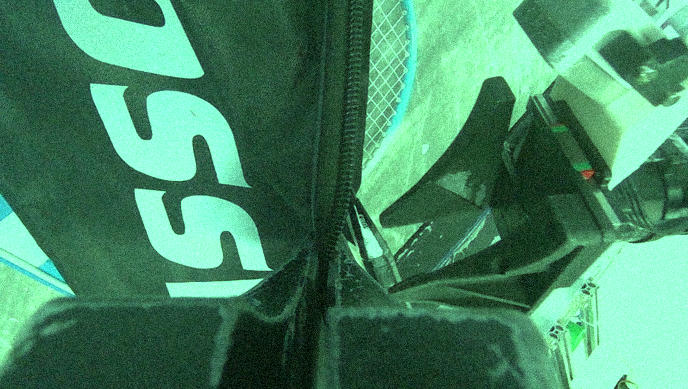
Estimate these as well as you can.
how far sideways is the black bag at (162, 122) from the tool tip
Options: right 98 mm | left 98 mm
left 98 mm
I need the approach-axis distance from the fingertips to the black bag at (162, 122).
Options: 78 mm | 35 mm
78 mm
